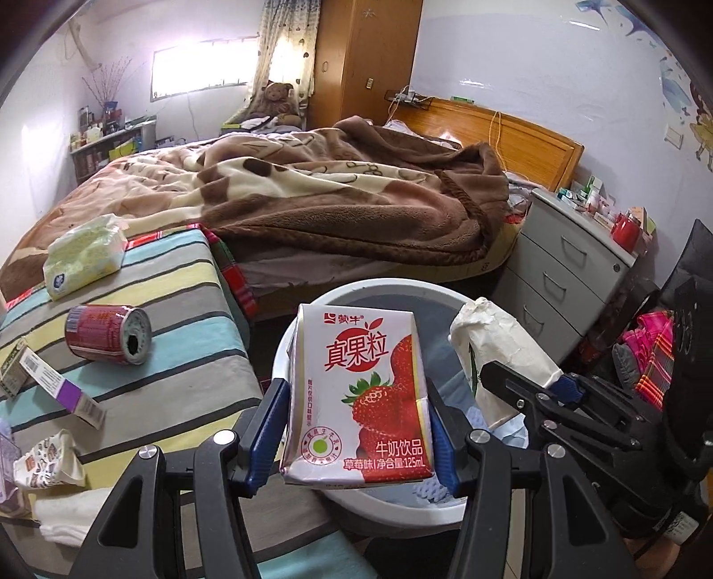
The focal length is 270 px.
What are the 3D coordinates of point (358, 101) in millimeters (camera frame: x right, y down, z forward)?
(35, -1493, 1514)

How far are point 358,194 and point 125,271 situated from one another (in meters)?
0.537

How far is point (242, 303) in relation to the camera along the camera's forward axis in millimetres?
466

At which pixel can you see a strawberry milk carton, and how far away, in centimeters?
(356, 401), 9.2 centimeters

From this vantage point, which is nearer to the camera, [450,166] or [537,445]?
[537,445]

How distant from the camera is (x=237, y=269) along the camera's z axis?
0.434 meters

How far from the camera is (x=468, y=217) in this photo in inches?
26.22

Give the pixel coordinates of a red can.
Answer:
(106,334)

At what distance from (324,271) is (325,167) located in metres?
0.461

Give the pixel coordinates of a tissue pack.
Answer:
(84, 256)

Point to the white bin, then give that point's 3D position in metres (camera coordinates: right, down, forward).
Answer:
(281, 354), at (-0.056, 0.033, 0.206)

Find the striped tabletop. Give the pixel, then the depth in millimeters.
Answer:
[187, 356], 197 millimeters

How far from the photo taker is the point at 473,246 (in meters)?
0.625

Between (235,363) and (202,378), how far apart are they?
0.099ft

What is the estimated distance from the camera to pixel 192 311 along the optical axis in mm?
234

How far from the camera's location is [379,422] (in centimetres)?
8.8

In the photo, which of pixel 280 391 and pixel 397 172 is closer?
pixel 280 391

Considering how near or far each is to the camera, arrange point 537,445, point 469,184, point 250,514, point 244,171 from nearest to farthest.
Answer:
1. point 537,445
2. point 250,514
3. point 244,171
4. point 469,184

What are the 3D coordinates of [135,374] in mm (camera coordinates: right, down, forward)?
(-185, 52, 173)

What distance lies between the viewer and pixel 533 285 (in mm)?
764

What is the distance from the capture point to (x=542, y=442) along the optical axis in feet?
0.264

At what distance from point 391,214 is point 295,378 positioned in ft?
1.645
